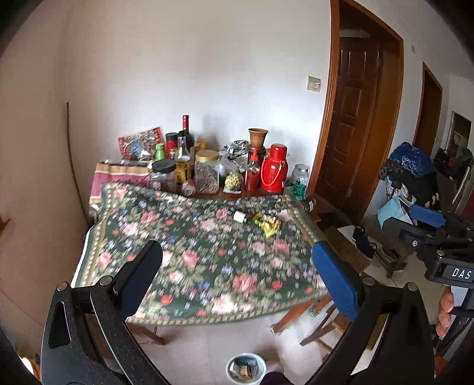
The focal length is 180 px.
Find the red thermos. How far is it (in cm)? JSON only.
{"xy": [274, 168], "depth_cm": 68.2}
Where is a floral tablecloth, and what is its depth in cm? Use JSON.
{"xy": [189, 236], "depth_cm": 51.6}
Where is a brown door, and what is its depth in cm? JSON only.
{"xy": [352, 118], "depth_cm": 147.2}
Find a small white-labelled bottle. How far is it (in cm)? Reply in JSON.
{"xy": [240, 216], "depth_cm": 57.8}
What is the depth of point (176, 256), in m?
0.447
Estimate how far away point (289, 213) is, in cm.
63.5
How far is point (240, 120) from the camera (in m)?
0.907
